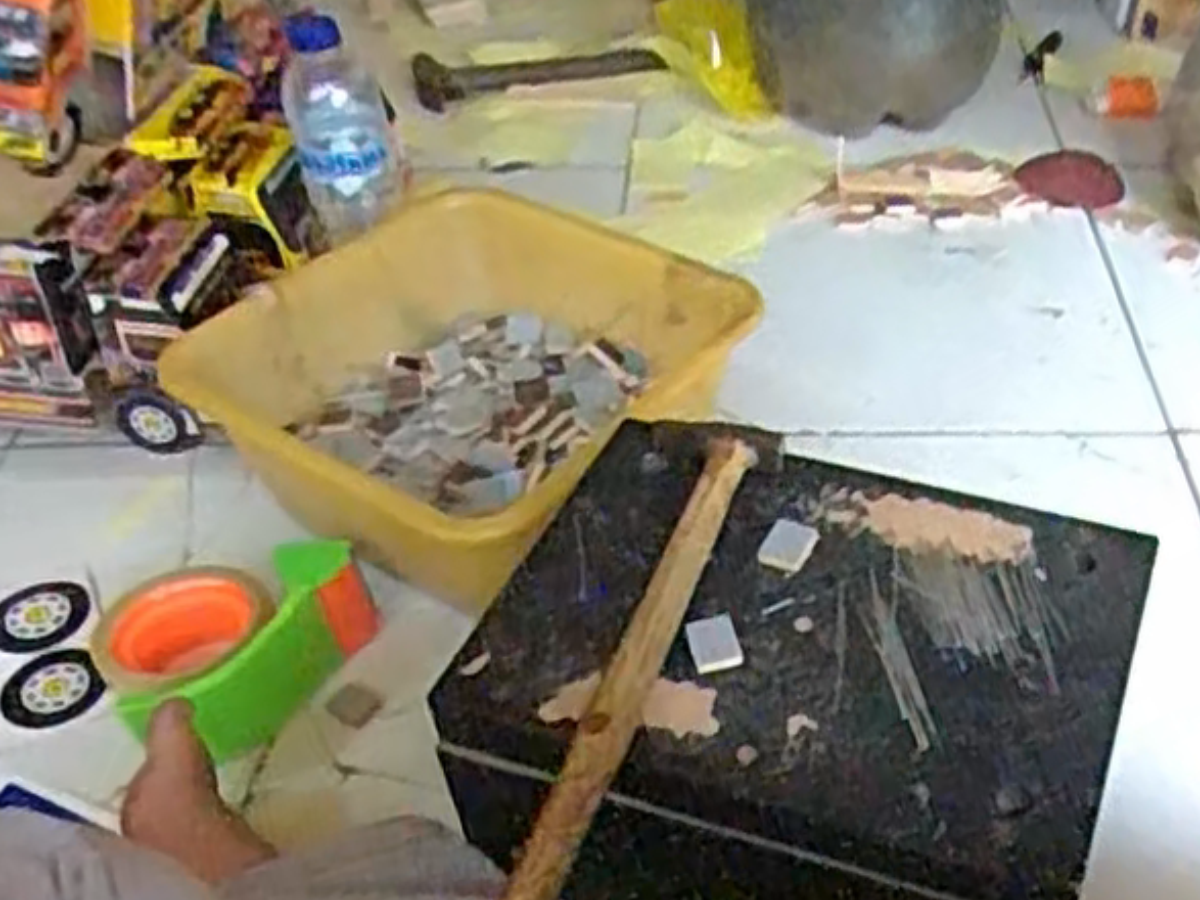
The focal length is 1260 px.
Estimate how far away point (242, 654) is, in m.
0.67
